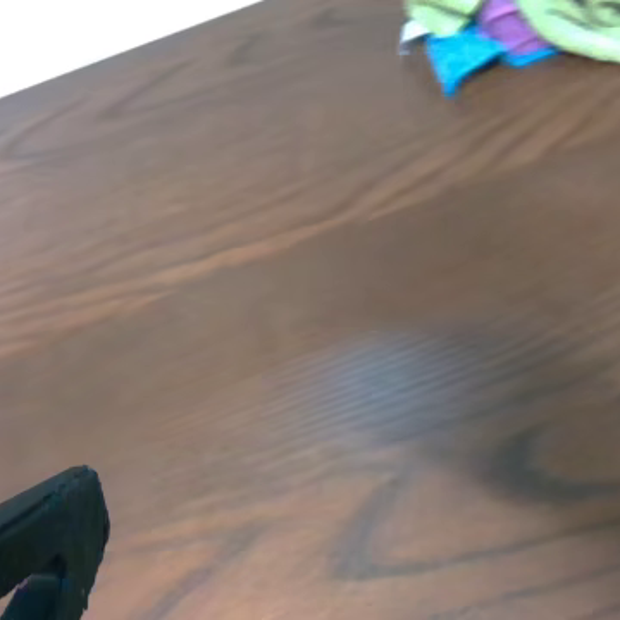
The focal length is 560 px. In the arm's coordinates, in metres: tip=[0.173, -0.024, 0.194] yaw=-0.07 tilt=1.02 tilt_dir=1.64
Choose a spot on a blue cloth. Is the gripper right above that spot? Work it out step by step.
Blue cloth: pixel (465, 52)
Going straight down, the gripper lands at: (457, 615)
Offset right in the image ≈ 0.039 m
Offset up in the image ≈ 0.398 m
Image right, in the arm's axes = (cos(yaw), sin(yaw)) = (cos(-0.07), sin(-0.07)) = (0.998, -0.070)
Image up, in the arm's axes = (-sin(yaw), cos(yaw)) = (0.070, 0.998)
Move = offset right · image right + offset up · image up = 0.039 · (0.998, -0.070) + 0.398 · (0.070, 0.998) = (0.067, 0.394) m
New position = tip + move = (0.173, -0.024) + (0.067, 0.394) = (0.240, 0.370) m
Length of the move = √(0.067² + 0.394²) = 0.400 m
Lined up (within 0.02 m)? 0.400 ≥ 0.02, so no
